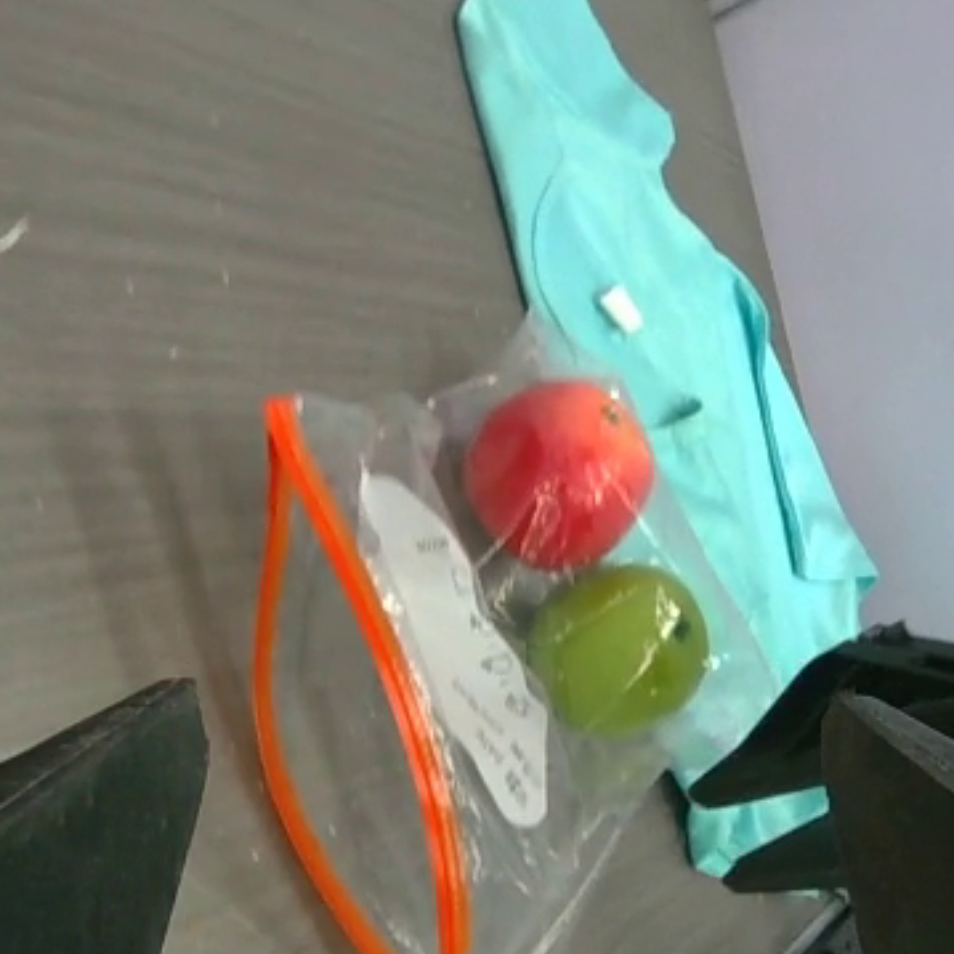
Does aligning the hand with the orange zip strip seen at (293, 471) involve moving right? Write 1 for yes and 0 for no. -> 0
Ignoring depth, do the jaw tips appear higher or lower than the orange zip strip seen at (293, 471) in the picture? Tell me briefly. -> The jaw tips are lower in the picture.
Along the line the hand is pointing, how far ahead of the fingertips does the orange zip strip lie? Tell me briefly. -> Roughly 13.3 centimetres.
